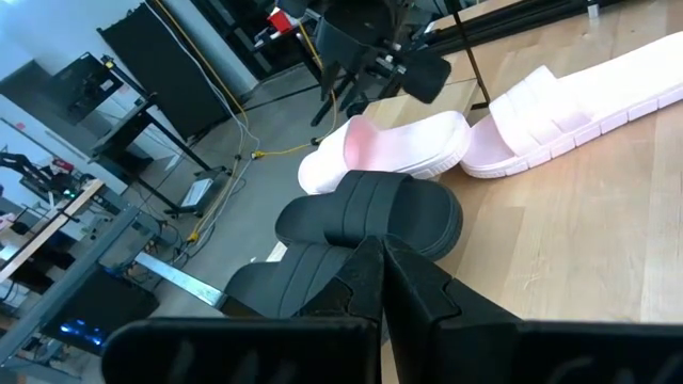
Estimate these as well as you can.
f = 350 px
Say the depth of the spot at (400, 216).
A. 2.4 ft B. 11.2 ft C. 1.1 ft D. 5.1 ft

C

Estimate the real-world distance between the spot at (73, 354) and the spot at (267, 102).
A. 7.3 ft B. 11.1 ft

B

i need the depth for the spot at (98, 45)
A. 12.6 ft B. 7.1 ft

A

